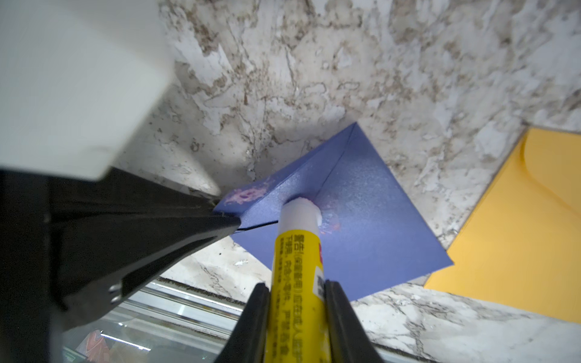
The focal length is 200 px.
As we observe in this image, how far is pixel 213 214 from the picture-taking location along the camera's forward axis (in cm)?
11.9

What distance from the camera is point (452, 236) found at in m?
0.124

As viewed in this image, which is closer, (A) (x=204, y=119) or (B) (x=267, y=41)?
(B) (x=267, y=41)

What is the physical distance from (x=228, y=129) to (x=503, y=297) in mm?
209

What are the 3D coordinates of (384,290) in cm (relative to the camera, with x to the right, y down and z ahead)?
(7.0, 7.8, 15.5)

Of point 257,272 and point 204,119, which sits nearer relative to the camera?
point 204,119

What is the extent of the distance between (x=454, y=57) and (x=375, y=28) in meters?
0.035

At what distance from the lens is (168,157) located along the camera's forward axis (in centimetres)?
12.9

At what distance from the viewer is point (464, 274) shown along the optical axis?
0.135 metres

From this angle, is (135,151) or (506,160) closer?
(506,160)

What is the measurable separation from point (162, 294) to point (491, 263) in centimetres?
26.8

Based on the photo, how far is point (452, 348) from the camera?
175 millimetres

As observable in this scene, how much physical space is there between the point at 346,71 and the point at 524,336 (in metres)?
0.228

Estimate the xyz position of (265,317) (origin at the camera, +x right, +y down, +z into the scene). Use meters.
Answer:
(-0.008, 0.040, 0.064)

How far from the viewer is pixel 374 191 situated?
0.369 feet

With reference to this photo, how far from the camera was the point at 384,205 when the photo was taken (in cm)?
11.7

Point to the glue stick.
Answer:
[297, 261]

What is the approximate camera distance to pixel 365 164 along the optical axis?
0.347 feet
